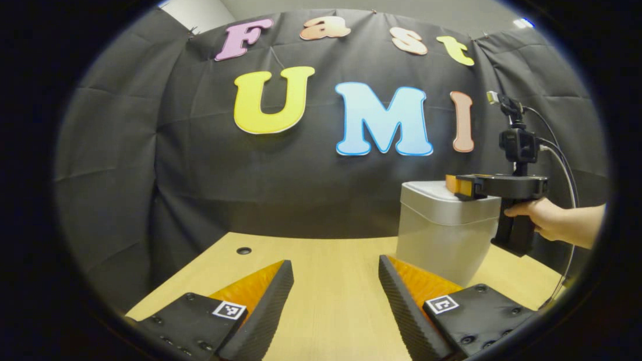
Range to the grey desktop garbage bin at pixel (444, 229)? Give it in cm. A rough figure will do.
26 centimetres

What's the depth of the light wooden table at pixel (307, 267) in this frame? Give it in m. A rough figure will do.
0.52 metres

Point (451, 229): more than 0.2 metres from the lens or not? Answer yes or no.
yes

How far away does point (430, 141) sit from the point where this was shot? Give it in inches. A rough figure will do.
26 inches

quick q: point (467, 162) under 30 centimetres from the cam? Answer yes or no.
no

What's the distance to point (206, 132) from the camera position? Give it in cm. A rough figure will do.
66 centimetres

